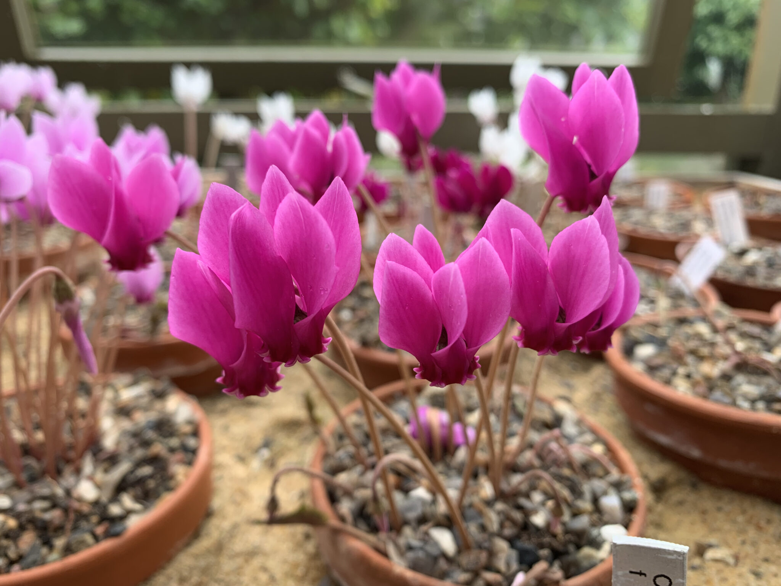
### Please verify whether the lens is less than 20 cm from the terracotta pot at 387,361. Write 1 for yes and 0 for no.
0

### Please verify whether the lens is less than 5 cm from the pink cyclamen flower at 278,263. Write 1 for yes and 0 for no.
0

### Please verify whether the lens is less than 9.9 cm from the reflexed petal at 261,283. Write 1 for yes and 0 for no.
0

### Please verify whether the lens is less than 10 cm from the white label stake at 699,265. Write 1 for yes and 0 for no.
0

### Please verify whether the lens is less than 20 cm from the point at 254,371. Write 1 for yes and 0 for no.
1

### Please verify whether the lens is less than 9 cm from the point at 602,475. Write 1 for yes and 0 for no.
0

